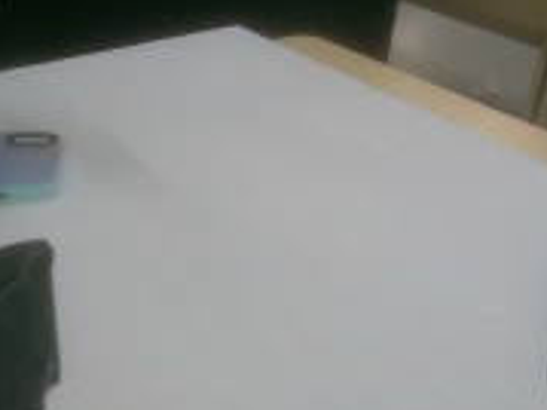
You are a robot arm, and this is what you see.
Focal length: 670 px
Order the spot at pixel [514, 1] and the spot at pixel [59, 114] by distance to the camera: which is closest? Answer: the spot at pixel [59, 114]
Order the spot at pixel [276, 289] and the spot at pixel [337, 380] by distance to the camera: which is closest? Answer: the spot at pixel [337, 380]
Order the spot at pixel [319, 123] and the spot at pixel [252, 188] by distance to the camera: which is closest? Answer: the spot at pixel [252, 188]
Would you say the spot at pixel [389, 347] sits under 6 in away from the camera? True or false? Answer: false
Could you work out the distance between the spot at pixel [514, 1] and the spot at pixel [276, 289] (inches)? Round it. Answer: 66 in
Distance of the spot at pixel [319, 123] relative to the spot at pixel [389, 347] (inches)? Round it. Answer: 9 in
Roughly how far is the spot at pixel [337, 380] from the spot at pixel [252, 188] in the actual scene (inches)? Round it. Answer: 7 in
